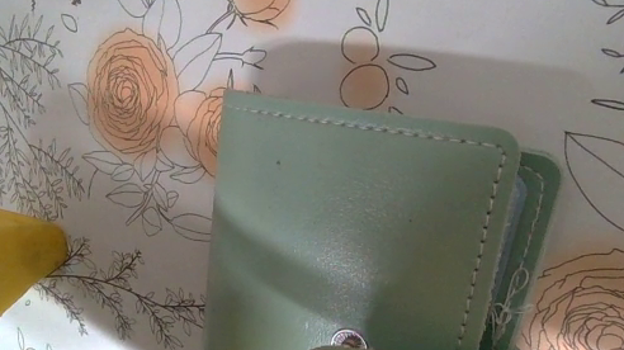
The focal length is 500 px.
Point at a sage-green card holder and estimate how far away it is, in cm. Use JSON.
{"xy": [377, 244], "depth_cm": 9.8}
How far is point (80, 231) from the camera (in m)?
0.18
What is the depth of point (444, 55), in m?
0.11
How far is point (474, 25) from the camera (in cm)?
10.6
